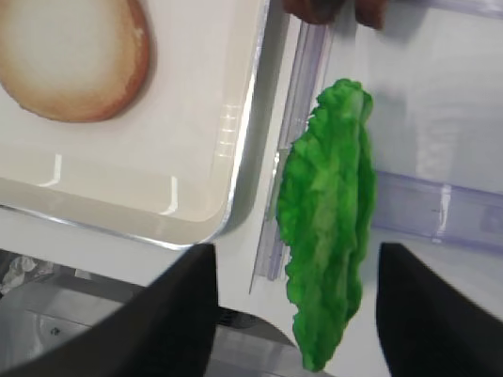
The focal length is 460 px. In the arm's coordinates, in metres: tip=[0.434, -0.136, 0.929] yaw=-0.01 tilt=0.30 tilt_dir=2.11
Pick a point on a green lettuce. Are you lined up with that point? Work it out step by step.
Green lettuce: pixel (325, 212)
Spot straight below the gripper: (320, 223)
Gap right in the image ≈ 0.002 m
Gap up in the image ≈ 0.003 m
Image right, in the arm's axes = (cos(yaw), sin(yaw)) = (cos(-0.01), sin(-0.01)) = (1.000, -0.010)
Image up, in the arm's axes = (-sin(yaw), cos(yaw)) = (0.010, 1.000)
Move = gap right × image right + gap up × image up = 0.002 × (1.000, -0.010) + 0.003 × (0.010, 1.000) = (0.002, 0.003) m
New position = tip + move = (0.434, -0.136) + (0.002, 0.003) = (0.436, -0.133) m
Length of the move = √(0.002² + 0.003²) = 0.004 m
Lined up (within 0.02 m)? 0.004 < 0.02, so yes
